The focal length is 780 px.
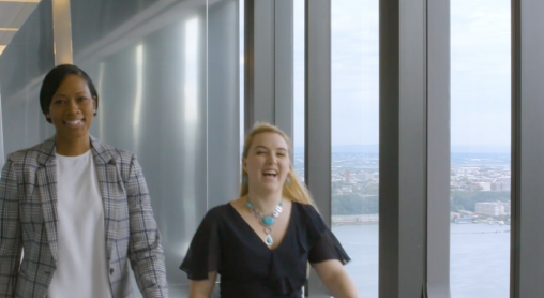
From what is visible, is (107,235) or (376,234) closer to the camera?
(107,235)

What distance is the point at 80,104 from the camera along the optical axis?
2435 mm

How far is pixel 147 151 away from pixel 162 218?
1.98 feet

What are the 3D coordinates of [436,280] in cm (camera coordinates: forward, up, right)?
(513, -87, 109)

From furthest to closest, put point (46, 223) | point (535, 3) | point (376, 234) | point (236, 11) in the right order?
1. point (236, 11)
2. point (376, 234)
3. point (535, 3)
4. point (46, 223)

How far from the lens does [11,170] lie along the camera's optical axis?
236 centimetres

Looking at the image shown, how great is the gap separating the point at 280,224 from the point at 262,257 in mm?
141

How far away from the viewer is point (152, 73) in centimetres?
680

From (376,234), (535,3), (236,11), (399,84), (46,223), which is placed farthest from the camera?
(236,11)

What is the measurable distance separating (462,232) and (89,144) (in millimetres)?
3100

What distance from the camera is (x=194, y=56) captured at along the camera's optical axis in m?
6.90

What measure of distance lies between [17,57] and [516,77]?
599cm

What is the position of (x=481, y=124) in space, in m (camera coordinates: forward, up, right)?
(4.74, 0.15, 1.29)

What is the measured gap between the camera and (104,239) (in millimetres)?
2342

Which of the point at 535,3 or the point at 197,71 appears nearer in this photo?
the point at 535,3

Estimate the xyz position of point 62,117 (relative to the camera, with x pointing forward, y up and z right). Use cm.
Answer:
(241, 10, -64)

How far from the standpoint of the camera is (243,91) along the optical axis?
7.99 meters

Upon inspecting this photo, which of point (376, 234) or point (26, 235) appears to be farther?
point (376, 234)

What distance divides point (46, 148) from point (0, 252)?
340 mm

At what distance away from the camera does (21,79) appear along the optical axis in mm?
7905

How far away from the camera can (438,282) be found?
5.13 m

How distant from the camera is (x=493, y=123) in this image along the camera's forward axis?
4.64 meters

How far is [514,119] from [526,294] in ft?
2.94
